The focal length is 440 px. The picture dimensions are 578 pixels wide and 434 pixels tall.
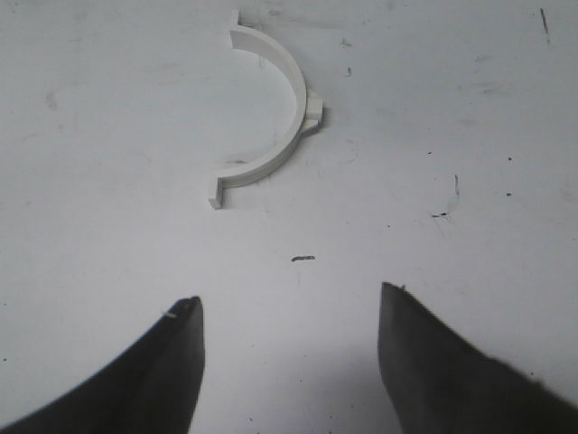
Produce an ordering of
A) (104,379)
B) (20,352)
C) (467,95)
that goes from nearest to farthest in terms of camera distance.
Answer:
(104,379)
(20,352)
(467,95)

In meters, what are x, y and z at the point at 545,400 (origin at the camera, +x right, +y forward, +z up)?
(0.039, 0.067, -0.029)

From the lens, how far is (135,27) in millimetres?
360

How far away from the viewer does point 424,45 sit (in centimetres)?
35.1

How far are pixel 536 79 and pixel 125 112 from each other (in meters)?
0.312

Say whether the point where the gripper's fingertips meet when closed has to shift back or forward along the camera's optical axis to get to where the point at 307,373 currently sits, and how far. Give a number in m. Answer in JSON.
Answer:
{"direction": "forward", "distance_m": 0.159}

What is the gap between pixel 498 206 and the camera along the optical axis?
1.012 feet

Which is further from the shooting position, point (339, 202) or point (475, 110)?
point (475, 110)

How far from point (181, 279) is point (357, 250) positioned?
0.389 ft

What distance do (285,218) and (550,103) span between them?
21.6 cm

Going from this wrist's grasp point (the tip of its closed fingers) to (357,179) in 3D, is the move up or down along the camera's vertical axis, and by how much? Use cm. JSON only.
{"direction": "up", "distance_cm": 5.1}

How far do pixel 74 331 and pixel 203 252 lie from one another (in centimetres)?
9.4

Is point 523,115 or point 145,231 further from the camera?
point 523,115

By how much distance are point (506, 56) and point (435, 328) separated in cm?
32.3

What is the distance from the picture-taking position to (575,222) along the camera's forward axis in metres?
0.305

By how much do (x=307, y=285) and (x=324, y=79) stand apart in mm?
159

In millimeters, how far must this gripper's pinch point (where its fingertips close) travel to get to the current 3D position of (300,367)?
174

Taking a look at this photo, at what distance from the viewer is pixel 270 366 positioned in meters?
0.277

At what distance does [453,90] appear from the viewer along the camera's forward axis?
0.338 meters

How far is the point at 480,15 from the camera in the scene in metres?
0.360

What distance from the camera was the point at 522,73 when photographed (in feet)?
1.123

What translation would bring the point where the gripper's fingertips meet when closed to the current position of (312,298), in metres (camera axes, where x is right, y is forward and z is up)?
(0.014, 0.173, -0.028)

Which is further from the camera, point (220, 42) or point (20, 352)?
point (220, 42)

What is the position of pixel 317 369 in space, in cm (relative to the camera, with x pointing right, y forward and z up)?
(1.9, 27.6, -10.1)

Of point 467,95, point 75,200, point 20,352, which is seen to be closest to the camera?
point 20,352

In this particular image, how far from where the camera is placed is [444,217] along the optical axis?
306 mm

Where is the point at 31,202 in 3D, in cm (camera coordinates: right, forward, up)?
(-17.8, 31.3, 0.3)
